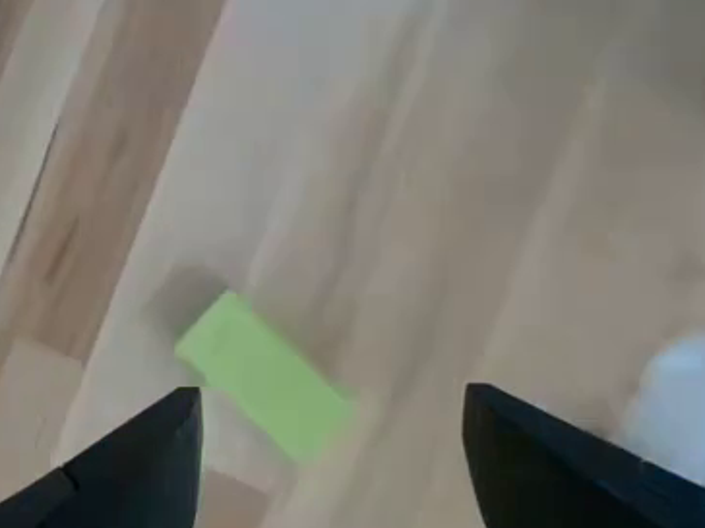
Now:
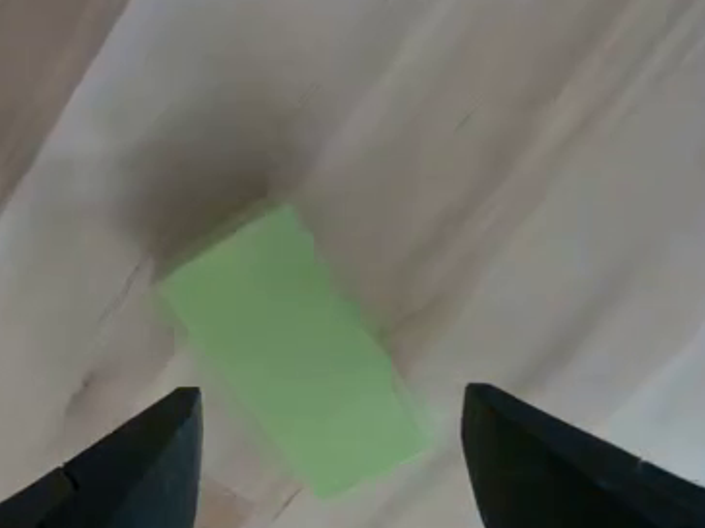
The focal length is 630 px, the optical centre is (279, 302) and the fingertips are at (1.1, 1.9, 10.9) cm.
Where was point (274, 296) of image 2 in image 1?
[240, 339]
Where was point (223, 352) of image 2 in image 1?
[226, 382]
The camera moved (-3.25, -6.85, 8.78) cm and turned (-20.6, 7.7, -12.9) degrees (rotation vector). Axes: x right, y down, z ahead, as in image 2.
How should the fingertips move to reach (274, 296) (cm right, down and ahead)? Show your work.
Same point in image 1: (240, 339)
Lens distortion: small
Corrected for the turn = (240, 339) rotated by (20.6, -7.7, 12.9) degrees = (169, 86)
Shift in y = 86 − 296 = -210 px
Pixels from centre = 86 − 302 = -216 px
Depth = (focal length × move down − pixels from centre × move ahead) ÷ shift = (630 × (-6.85) − (-216) × 8.78) ÷ (-210) = (-4315.5 − (-1896.48)) ÷ (-210) = -2419.02 ÷ (-210) = 11.5 cm
Right of the camera = (x − centre x) × depth ÷ focal length = (274 − 279) × 11.5 ÷ 630 = -0.1 cm
Down from the camera = (y − centre y) × depth ÷ focal length = (296 − 302) × 11.5 ÷ 630 = -0.1 cm
Offset = (right, down, depth) − fingertips = (-0.1, -0.1, 11.5) − (1.1, 1.9, 10.9) = (-1.2, -2.0, 0.6) cm
Between the fingers? maybe
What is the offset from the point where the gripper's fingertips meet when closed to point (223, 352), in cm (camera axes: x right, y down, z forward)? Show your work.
Same point in image 1: (226, 382)
Lens distortion: small
Corrected for the turn = (226, 382) rotated by (20.6, -7.7, 12.9) degrees = (146, 128)
Shift in y = 128 − 352 = -224 px
Pixels from centre = 128 − 302 = -174 px
Depth = (focal length × move down − pixels from centre × move ahead) ÷ shift = (630 × (-6.85) − (-174) × 8.78) ÷ (-224) = (-4315.5 − (-1527.72)) ÷ (-224) = -2787.78 ÷ (-224) = 12.4 cm
Right of the camera = (x − centre x) × depth ÷ focal length = (223 − 279) × 12.4 ÷ 630 = -1.1 cm
Down from the camera = (y − centre y) × depth ÷ focal length = (352 − 302) × 12.4 ÷ 630 = 1.0 cm
Offset = (right, down, depth) − fingertips = (-1.1, 1.0, 12.4) − (1.1, 1.9, 10.9) = (-2.2, -0.9, 1.5) cm
Between the fingers? no
